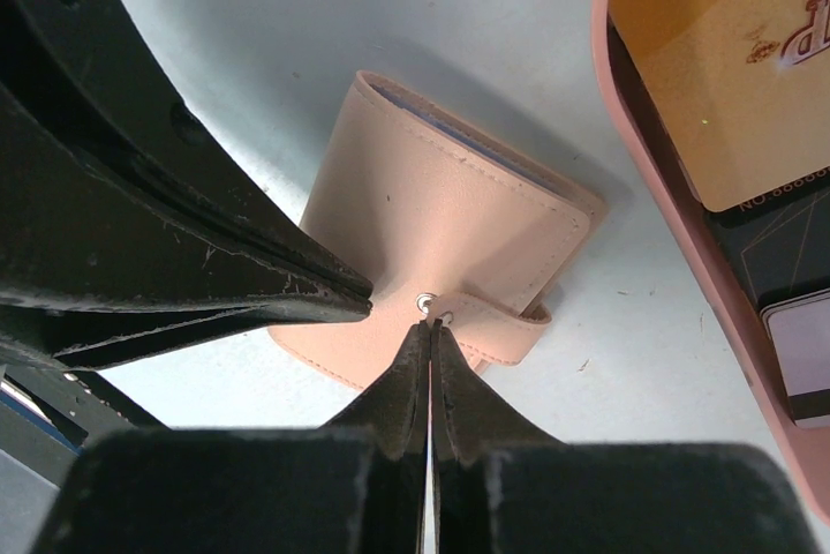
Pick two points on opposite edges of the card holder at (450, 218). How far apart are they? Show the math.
Actual size ~ 8.1 cm
Edge pixels: (309, 201), (548, 325)
Apparent size = sqrt((548 - 309)**2 + (325 - 201)**2) = 269 px
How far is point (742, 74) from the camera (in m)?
0.098
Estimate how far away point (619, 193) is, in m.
0.140
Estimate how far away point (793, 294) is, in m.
0.131
